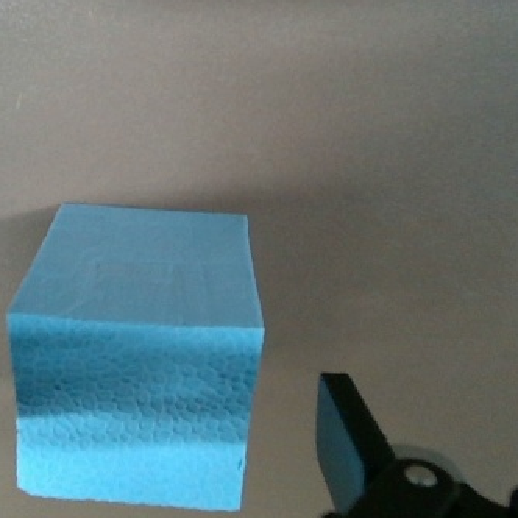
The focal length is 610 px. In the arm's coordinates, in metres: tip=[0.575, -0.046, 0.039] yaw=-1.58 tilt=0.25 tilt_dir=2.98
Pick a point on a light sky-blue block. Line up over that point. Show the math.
Light sky-blue block: pixel (134, 373)
Going straight down, the gripper lands at: (140, 406)
Gap right in the image ≈ 0.001 m
Gap up in the image ≈ 0.025 m
Image right, in the arm's axes = (cos(yaw), sin(yaw)) = (cos(-1.58), sin(-1.58)) = (-0.009, -1.000)
Image up, in the arm's axes = (-sin(yaw), cos(yaw)) = (1.000, -0.009)
Move = gap right × image right + gap up × image up = 0.001 × (-0.009, -1.000) + 0.025 × (1.000, -0.009) = (0.025, -0.001) m
Target = tip + move = (0.575, -0.046) + (0.025, -0.001) = (0.600, -0.047) m
Distance to move = √(0.025² + (-0.001)²) = 0.025 m
Lined up before the move (within 0.02 m)? 0.025 ≥ 0.02, so no
